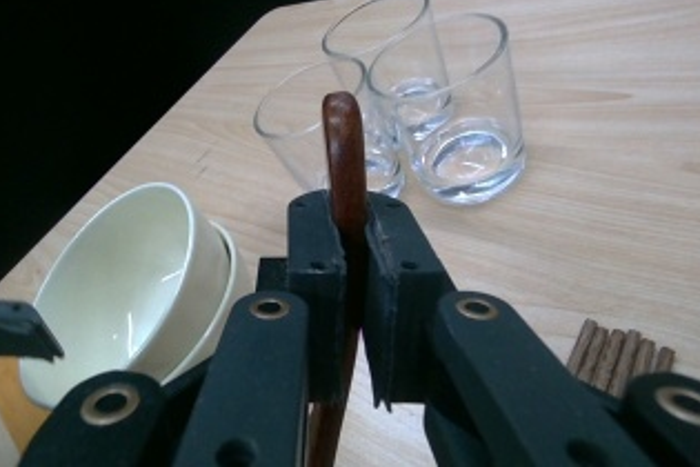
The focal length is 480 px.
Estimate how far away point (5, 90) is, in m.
1.143
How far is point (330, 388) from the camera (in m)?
0.079
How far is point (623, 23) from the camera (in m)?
0.325
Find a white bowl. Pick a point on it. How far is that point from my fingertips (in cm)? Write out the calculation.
Where the fingertips would meet: at (338, 228), depth ≈ 11.2 cm
White bowl: at (134, 287), depth ≈ 28.8 cm
Forward = object depth − fingertip depth = 28.8 − 11.2 = 17.6 cm
Right of the fingertips ≈ -10.8 cm
Down from the fingertips ≈ 4.6 cm
Total distance = √(forward² + right² + down²) = √(17.6² + (-10.8)² + 4.6²) = 21.2 cm
